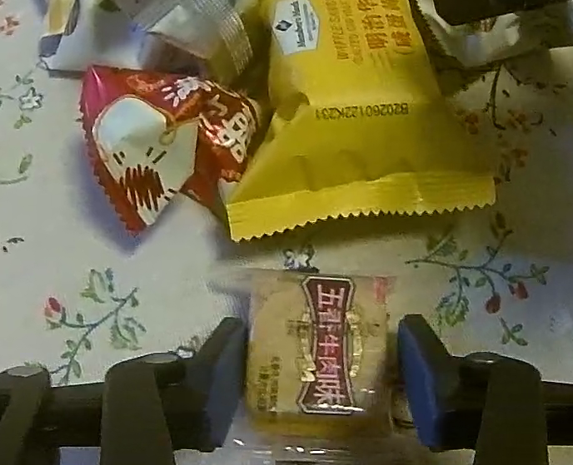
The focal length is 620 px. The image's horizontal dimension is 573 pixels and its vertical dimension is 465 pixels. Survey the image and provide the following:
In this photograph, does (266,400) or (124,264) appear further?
(124,264)

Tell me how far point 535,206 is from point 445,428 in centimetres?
11.6

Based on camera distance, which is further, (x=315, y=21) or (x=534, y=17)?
(x=534, y=17)

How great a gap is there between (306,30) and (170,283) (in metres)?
0.083

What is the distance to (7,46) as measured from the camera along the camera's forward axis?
21.7cm

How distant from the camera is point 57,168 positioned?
194 mm

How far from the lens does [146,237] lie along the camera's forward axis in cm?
18.4

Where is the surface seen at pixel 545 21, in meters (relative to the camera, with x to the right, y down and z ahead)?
(0.089, -0.072, 0.192)

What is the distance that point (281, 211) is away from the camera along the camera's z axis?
0.553ft

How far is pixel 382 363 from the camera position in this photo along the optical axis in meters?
0.137

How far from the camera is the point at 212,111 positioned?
0.170 meters

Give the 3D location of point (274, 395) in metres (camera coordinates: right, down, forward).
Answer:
(-0.003, 0.036, 0.134)

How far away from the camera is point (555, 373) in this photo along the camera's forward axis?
0.167 meters

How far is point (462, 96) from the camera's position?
0.208 meters

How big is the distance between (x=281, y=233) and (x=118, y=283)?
5.1cm

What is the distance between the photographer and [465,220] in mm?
188

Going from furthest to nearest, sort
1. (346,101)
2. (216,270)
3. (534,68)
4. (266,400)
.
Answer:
(534,68), (216,270), (346,101), (266,400)

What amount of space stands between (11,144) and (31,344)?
7.2 centimetres

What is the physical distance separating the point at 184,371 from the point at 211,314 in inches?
2.58

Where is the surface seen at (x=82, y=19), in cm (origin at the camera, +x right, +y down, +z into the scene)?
(-7.1, -7.1, 19.6)

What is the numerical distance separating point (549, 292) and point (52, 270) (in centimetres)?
15.0

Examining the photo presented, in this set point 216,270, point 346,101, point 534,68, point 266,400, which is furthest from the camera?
point 534,68

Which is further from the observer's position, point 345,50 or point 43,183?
point 43,183
